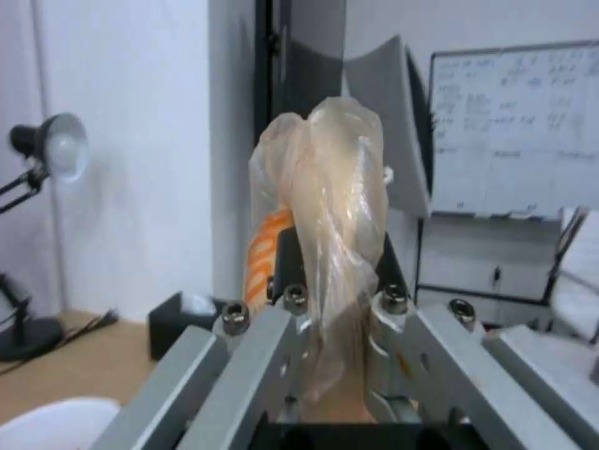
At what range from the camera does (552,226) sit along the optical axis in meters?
2.499

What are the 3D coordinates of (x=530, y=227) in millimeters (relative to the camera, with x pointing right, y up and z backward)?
(1947, -25, -2541)

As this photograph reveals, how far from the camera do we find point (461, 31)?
2.425m

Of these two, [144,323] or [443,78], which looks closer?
[144,323]

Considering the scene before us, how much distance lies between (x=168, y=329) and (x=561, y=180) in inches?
115.24

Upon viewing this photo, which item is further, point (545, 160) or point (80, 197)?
point (545, 160)

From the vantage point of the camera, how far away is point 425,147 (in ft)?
4.994

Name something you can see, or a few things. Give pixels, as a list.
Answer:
- clear bag (331, 200)

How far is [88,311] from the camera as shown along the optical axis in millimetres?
938

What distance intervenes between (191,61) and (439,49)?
2382 mm

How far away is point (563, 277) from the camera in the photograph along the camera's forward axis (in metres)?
1.810

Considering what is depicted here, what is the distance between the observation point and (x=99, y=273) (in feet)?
2.965

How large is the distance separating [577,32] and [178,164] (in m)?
2.955

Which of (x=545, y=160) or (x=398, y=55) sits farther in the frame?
(x=545, y=160)

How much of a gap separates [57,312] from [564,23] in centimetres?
332.3

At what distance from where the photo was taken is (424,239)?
2747 millimetres

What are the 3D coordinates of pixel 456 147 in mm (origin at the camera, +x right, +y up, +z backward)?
(1280, 473, -2479)

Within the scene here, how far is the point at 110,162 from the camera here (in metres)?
0.837
